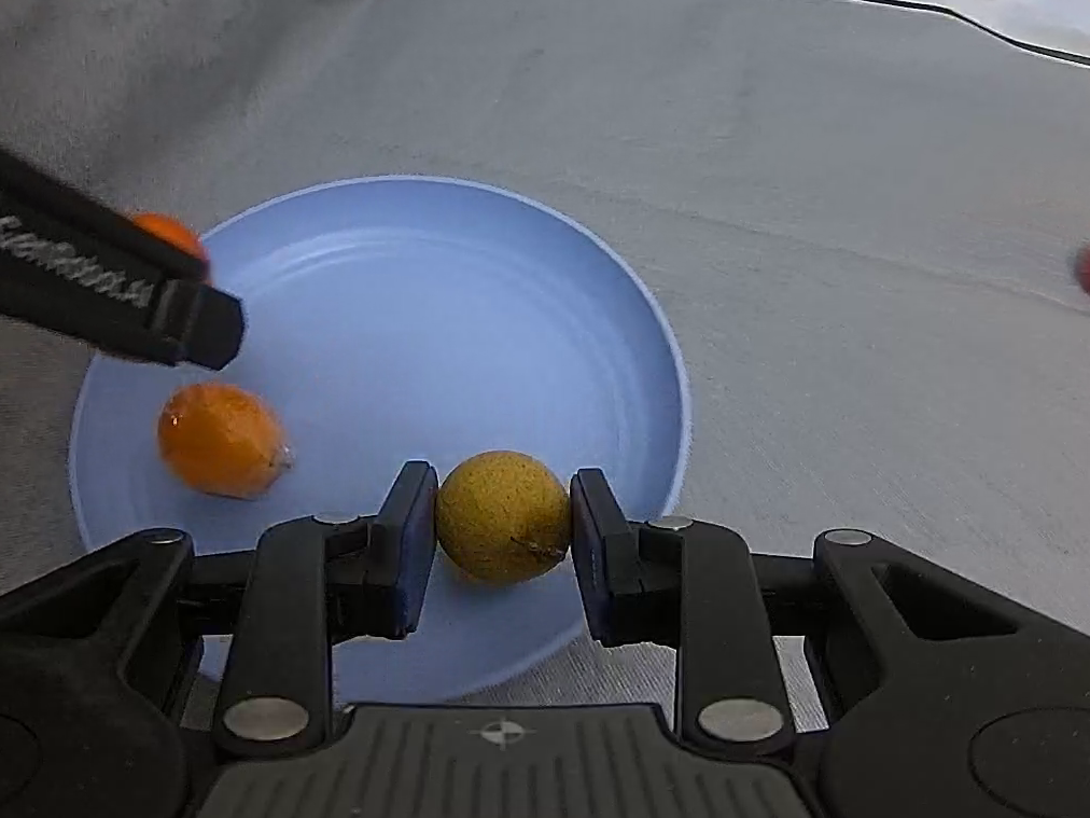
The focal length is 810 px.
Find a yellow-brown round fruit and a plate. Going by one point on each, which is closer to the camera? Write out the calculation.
Yellow-brown round fruit: at (503, 517), depth ≈ 12.9 cm
Plate: at (428, 264), depth ≈ 30.1 cm
Compare the depths: 12.9 < 30.1
Closer: yellow-brown round fruit
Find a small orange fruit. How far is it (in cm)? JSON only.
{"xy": [220, 439], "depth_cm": 23.0}
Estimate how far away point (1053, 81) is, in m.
0.38
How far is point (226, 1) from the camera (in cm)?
34.0
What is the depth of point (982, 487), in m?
0.24
